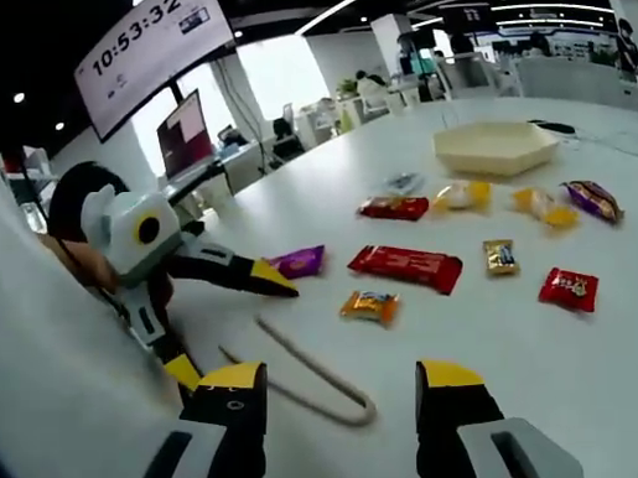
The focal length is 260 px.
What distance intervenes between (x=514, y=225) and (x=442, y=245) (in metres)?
0.076

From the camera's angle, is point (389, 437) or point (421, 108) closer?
point (389, 437)

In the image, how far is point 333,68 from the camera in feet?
15.945

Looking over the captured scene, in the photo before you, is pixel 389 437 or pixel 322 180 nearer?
pixel 389 437

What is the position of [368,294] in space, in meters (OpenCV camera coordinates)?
(0.038, 0.042, 0.195)

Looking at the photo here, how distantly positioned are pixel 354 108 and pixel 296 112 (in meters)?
1.549

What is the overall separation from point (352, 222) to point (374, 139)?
43.5cm

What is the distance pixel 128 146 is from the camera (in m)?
3.264

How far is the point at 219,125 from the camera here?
4265mm

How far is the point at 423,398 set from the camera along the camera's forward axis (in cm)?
7.7

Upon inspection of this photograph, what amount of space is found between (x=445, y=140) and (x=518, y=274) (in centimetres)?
31.8

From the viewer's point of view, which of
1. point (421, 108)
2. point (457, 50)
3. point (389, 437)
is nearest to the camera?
point (389, 437)

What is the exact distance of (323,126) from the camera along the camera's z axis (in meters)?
4.356

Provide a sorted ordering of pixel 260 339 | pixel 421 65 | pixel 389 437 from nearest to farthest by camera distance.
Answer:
pixel 389 437 → pixel 260 339 → pixel 421 65

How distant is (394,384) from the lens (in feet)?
0.439

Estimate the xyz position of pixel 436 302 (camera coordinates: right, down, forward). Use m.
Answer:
(0.084, 0.046, 0.171)

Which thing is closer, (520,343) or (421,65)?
(520,343)

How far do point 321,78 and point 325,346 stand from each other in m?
5.847

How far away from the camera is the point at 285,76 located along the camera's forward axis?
178.42 inches

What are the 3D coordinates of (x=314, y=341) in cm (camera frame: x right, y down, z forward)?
(-0.5, 7.7, 18.8)

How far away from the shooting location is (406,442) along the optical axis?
10.0 cm

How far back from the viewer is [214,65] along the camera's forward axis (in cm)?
387.9

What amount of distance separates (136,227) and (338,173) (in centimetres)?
39.8
